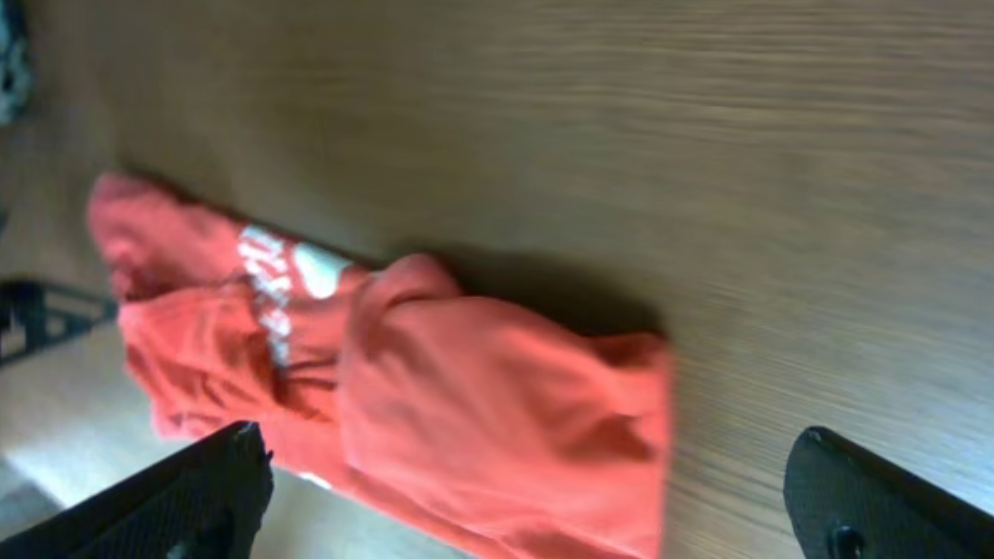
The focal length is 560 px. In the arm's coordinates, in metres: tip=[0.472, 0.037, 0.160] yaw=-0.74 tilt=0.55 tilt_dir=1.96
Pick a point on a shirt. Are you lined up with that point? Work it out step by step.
Shirt: at (413, 388)
Where the gripper would land: (722, 262)
Offset right in the picture ≈ -0.156 m
Offset up in the picture ≈ -0.086 m
Picture right, in the arm's axes = (cos(yaw), sin(yaw)) = (cos(-0.74), sin(-0.74)) = (0.738, -0.674)
Picture up, in the arm's axes = (-sin(yaw), cos(yaw)) = (0.674, 0.738)
Move = offset right × picture right + offset up × picture up = -0.156 × (0.738, -0.674) + (-0.086) × (0.674, 0.738) = (-0.173, 0.042) m
Goal = tip + move = (0.472, 0.037) + (-0.173, 0.042) = (0.299, 0.079) m
Length of the move = √((-0.173)² + 0.042²) = 0.178 m
Lined up (within 0.02 m)? 0.178 ≥ 0.02, so no
